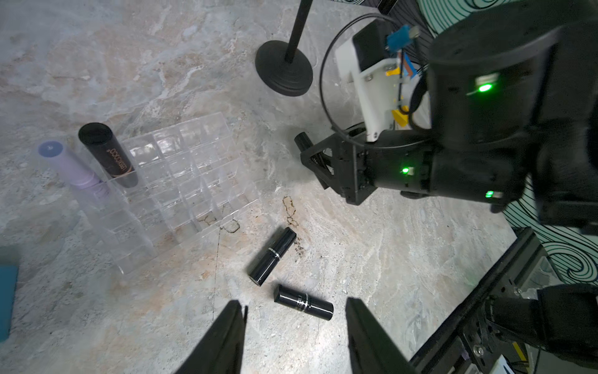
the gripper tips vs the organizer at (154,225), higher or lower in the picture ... lower
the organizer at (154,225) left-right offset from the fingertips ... left by 0.158 meters
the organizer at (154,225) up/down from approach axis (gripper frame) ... down by 0.051 meters
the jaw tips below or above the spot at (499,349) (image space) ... above
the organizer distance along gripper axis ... 0.132 meters
